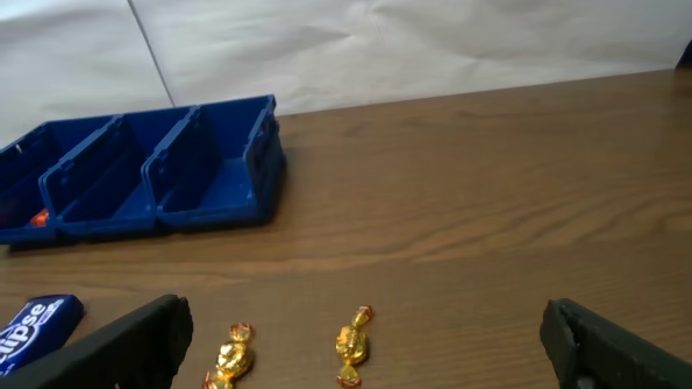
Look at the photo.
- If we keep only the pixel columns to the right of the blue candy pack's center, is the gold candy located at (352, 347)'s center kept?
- yes
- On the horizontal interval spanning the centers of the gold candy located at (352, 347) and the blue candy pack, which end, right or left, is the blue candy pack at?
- left
